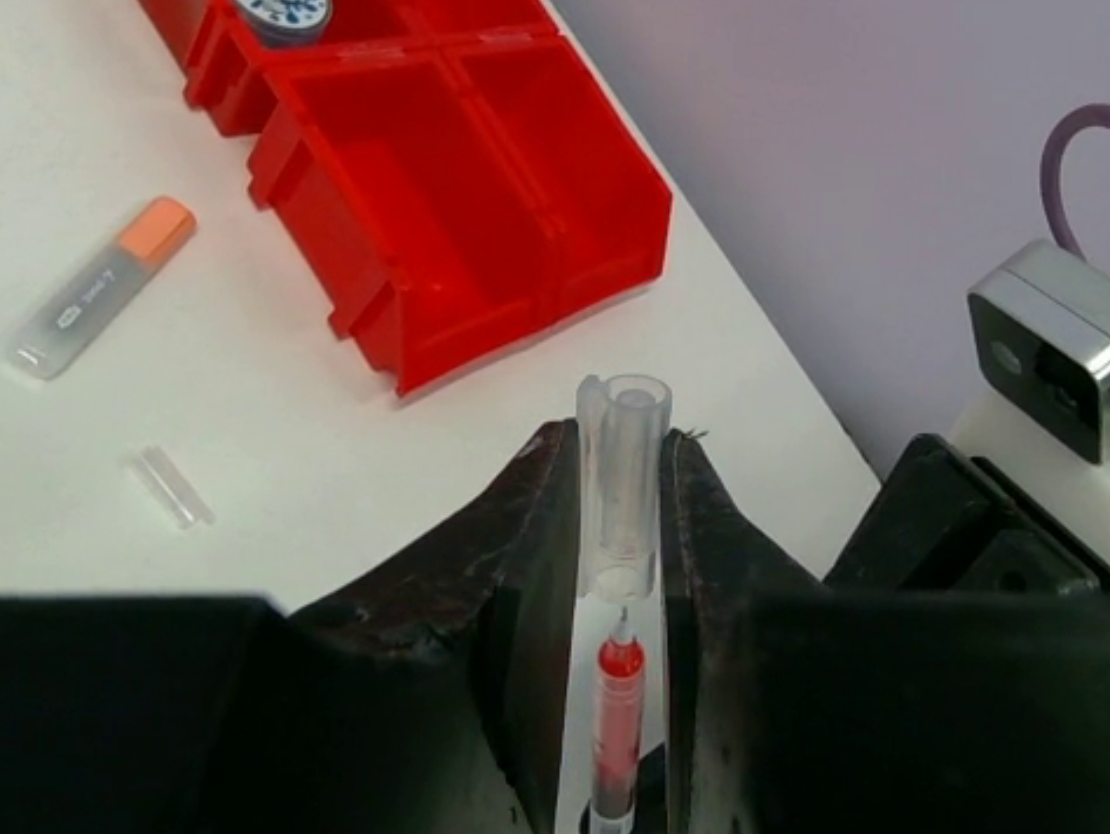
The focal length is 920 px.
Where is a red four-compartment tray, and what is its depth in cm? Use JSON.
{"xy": [460, 183], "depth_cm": 57.6}
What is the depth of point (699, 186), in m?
0.82
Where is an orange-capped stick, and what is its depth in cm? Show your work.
Location: (59, 331)
Opposite edges: (21, 370), (183, 207)
Size in pixels = √((183 − 21)² + (370 − 207)²) = 230 px
True size ≈ 11.2 cm
Depth = focal length × true size / size in pixels = 920 × 11.2 / 230 = 44.8 cm
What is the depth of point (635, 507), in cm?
15.6
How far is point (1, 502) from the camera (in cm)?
38.2
